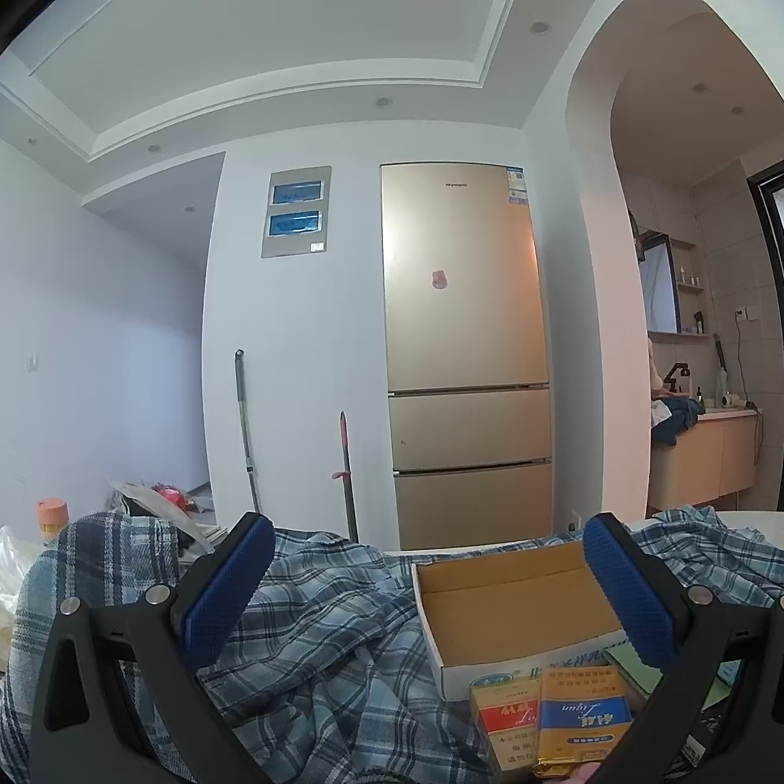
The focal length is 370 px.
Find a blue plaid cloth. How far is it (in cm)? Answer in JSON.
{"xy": [321, 681], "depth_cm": 21.4}
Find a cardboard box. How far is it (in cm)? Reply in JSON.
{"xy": [499, 616], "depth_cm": 32.6}
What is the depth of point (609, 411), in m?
1.280
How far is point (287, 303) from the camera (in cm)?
158.5
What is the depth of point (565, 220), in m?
1.408
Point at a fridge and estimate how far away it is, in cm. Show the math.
Location: (462, 295)
Endpoints: (386, 357), (545, 349)
Apparent span = √((545 - 386)² + (357 - 349)²) = 159 px
Real span ≈ 51.4 cm
Depth = focal length · real span / apparent span = 370 · 51.4 / 159 = 119.6 cm
